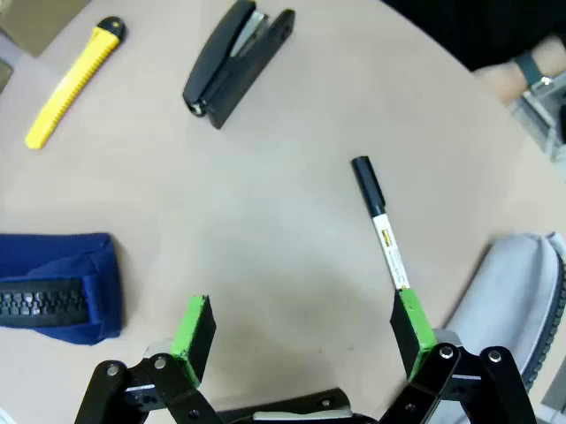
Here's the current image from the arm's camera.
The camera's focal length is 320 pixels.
Need the farther of the spot at pixel <125, 196> and the spot at pixel <75, 329> from the camera.
It's the spot at pixel <125, 196>.
distance from the spot at pixel <125, 196> to the spot at pixel <498, 286>, in cm? Round it.
Somewhere around 33 centimeters.
Check whether the distance from the camera to the spot at pixel <34, 368> exceeds 8.4 centimeters.
yep
What's the distance from my viewpoint to the spot at pixel <455, 253>, in cm? Round it.
It's 26 centimeters away.
distance camera the spot at pixel <498, 286>
Report lengths in cm. Round it.
Roughly 25 centimeters.
Depth reading at the spot at pixel <27, 141>, in cm? Round it.
I'd estimate 22 centimeters.
Depth reading at the spot at pixel <262, 357>, in cm? Round it.
I'd estimate 24 centimeters.
Report the point-to-point distance between the spot at pixel <27, 141> and the spot at pixel <75, 329>. Report lengths in cm. Round it.
It's about 18 centimeters.
